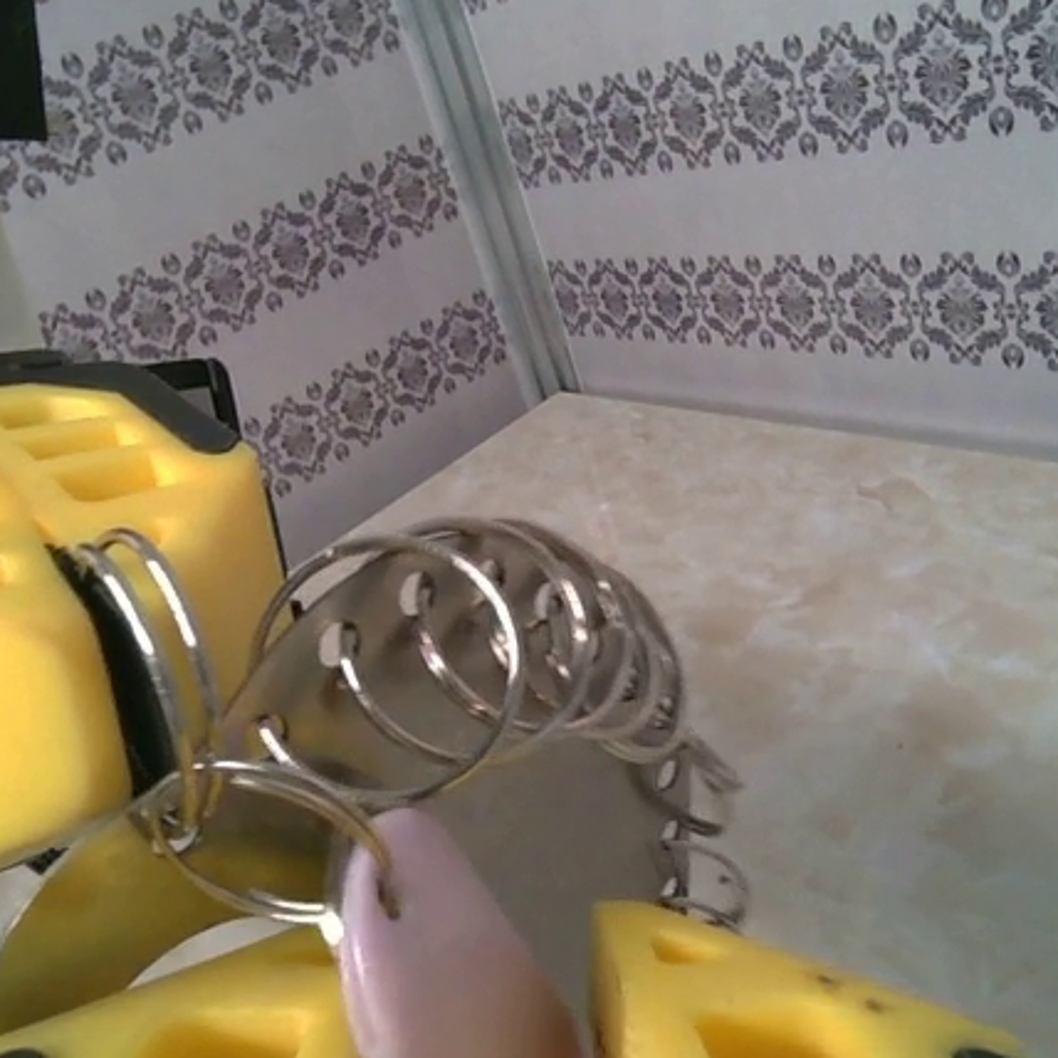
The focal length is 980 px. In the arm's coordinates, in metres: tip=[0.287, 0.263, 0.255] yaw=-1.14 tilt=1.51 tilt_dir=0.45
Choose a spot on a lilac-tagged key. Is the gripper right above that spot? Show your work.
Lilac-tagged key: at (465, 1039)
Going straight down, the gripper lands at: (503, 948)
Offset right in the image ≈ 0.002 m
Offset up in the image ≈ -0.021 m
Image right, in the arm's axes = (cos(yaw), sin(yaw)) = (cos(-1.14), sin(-1.14)) = (0.418, -0.909)
Image up, in the arm's axes = (-sin(yaw), cos(yaw)) = (0.909, 0.418)
Move = offset right × image right + offset up × image up = 0.002 × (0.418, -0.909) + (-0.021) × (0.909, 0.418) = (-0.018, -0.011) m
New position = tip + move = (0.287, 0.263) + (-0.018, -0.011) = (0.269, 0.252) m
Distance to move = √((-0.018)² + (-0.011)²) = 0.021 m
Lined up (within 0.02 m)? 0.021 ≥ 0.02, so no
